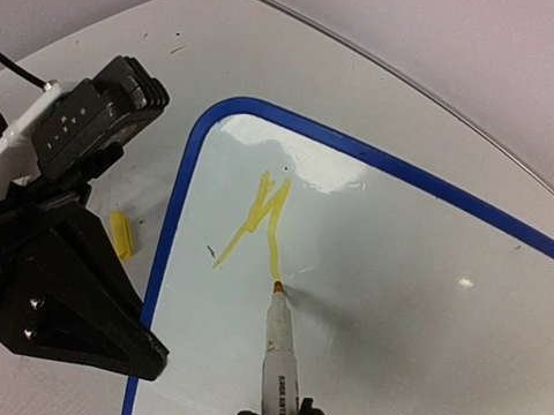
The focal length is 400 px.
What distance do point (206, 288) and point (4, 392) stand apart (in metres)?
0.217

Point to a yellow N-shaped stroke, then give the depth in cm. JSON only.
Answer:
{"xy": [262, 217], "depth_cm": 13.5}

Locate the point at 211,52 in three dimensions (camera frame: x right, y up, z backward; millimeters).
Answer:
(-82, 198, -477)

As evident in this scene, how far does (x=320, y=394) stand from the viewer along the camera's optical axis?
0.485ft

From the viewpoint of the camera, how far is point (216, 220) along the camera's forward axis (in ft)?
0.458

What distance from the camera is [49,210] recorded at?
0.162 m

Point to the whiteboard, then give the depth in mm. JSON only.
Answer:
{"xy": [435, 344], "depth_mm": 129}

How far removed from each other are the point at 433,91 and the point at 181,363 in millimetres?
495

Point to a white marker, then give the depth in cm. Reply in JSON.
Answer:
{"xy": [277, 353], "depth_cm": 10.3}

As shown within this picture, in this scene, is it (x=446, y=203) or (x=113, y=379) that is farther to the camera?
(x=113, y=379)

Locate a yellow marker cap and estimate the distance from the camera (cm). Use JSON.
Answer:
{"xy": [121, 234], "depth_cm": 30.6}

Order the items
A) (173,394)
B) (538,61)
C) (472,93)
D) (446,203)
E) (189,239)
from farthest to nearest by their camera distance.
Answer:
(472,93), (538,61), (173,394), (189,239), (446,203)

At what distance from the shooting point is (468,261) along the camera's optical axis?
0.392 ft

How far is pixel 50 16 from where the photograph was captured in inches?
17.82

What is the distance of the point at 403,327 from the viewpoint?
0.431ft

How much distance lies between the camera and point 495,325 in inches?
4.79

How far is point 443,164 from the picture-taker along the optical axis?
1.337ft

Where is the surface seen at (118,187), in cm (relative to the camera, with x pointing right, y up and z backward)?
(-14.3, 1.9, -34.0)

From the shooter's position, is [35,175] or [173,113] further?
[173,113]

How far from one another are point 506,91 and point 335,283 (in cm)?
43.8

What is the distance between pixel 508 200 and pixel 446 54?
0.687 ft
